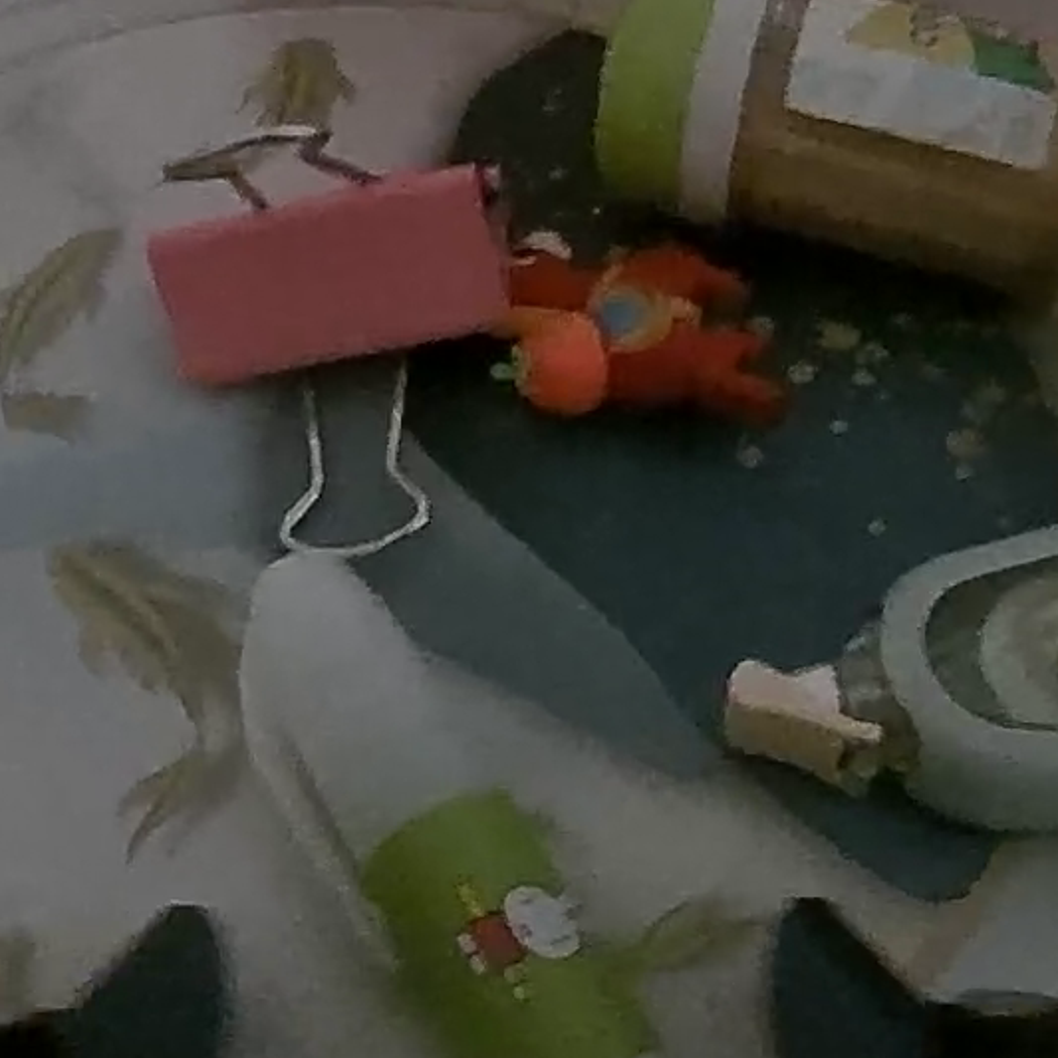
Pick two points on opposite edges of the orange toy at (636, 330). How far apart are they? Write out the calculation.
Real span ≈ 3.6 cm
Edge pixels: (505, 325), (760, 336)
Apparent span = √((760 - 505)² + (336 - 325)²) = 255 px
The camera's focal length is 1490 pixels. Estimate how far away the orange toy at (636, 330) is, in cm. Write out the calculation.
Depth = focal length · real span / apparent span = 1490 · 3.6 / 255 = 21.0 cm
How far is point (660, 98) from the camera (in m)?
0.21
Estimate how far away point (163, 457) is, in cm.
20.9
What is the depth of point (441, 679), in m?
0.18
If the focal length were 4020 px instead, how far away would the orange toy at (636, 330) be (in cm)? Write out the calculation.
Depth = focal length · real span / apparent span = 4020 · 3.6 / 255 = 56.8 cm
